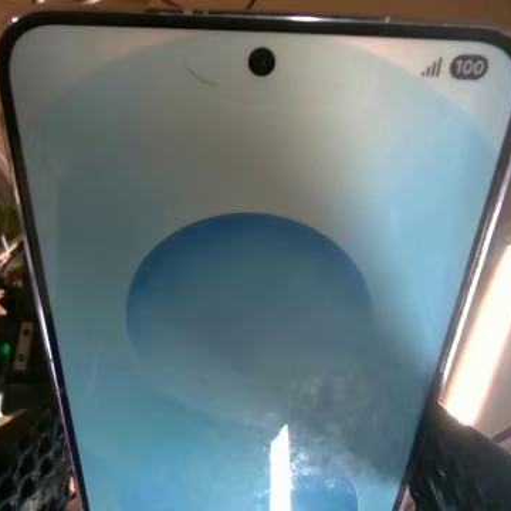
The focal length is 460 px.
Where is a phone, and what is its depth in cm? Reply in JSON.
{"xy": [263, 156], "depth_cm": 6.5}
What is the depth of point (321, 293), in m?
0.075
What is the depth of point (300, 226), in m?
0.070
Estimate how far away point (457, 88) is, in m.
0.061
